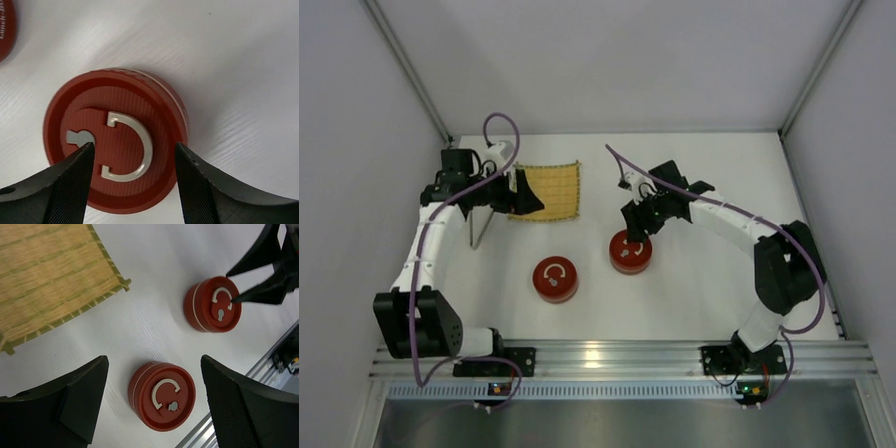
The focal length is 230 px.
### What's the range from the camera to point column 257, row 183 (cm)?
Close to 21.5 cm.

### How far does the grey C-shaped handle at column 149, row 148 lie from the point of view of this shot (cm)?
16.6 cm.

### Checking: how far is point column 124, row 197 from my camera right now (cm)?
18.7 cm, roughly.

### Tell me which of point column 162, row 43 and point column 30, row 83 is more distant from the lens.
Point column 30, row 83 is the farther one.

### Could you check if point column 262, row 81 is closer to the camera than 40 cm? Yes or no?
Yes

### Give an estimate of the distance between the grey C-shaped handle at column 149, row 148 and point column 124, row 197. Measure in cm.
5.2 cm

